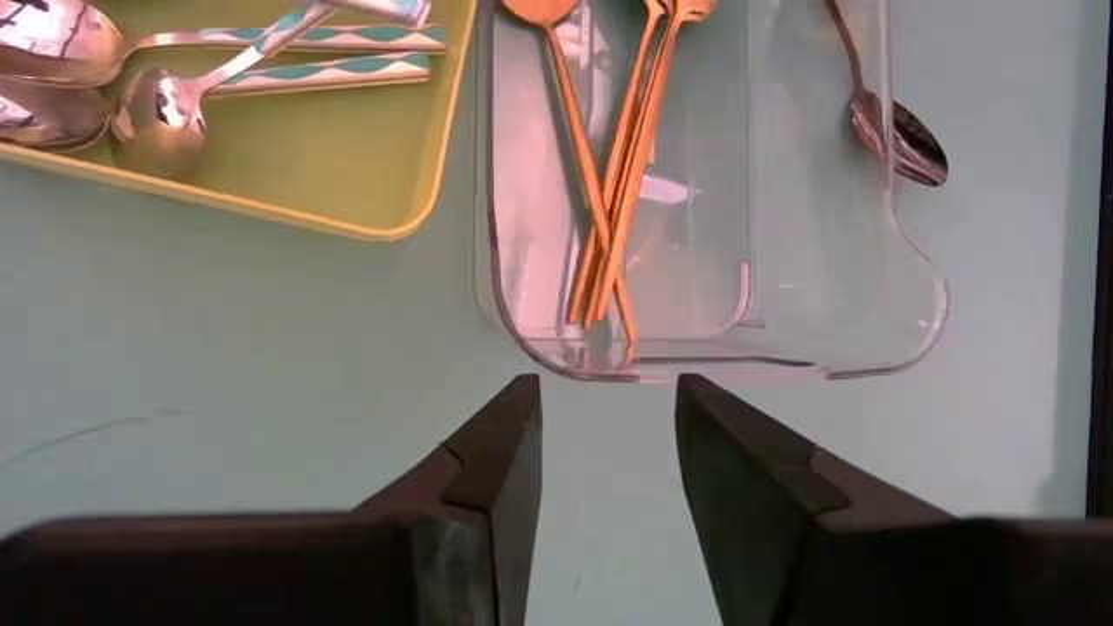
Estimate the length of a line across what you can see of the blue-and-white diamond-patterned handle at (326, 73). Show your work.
Real size ≈ 8.1 cm
Edge pixels: (225, 81), (430, 65)
Apparent size = √((430 - 225)² + (81 - 65)²) = 206 px
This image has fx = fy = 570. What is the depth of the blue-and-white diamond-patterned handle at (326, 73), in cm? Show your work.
Depth = focal length × real size / apparent size = 570 × 8.1 / 206 = 22.4 cm
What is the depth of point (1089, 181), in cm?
38.3
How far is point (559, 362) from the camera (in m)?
0.27
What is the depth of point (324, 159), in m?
0.24
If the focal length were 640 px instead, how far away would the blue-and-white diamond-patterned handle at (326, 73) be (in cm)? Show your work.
Depth = focal length × real size / apparent size = 640 × 8.1 / 206 = 25.2 cm
